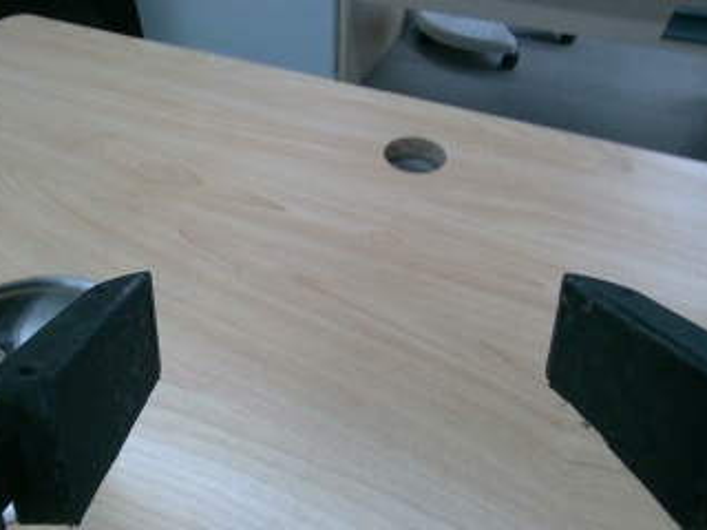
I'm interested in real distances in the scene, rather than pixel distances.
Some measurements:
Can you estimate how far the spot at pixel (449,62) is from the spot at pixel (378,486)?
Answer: Roughly 183.8 cm.
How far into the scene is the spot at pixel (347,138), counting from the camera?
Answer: Roughly 40.7 cm.
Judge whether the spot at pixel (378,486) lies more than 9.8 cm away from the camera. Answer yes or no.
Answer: Yes.
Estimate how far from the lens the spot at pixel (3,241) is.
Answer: Roughly 30.9 cm.
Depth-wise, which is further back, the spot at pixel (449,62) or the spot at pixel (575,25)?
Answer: The spot at pixel (449,62).
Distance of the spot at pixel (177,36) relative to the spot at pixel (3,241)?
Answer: Roughly 154.9 cm.
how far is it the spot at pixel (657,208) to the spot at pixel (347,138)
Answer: Roughly 23.5 cm.
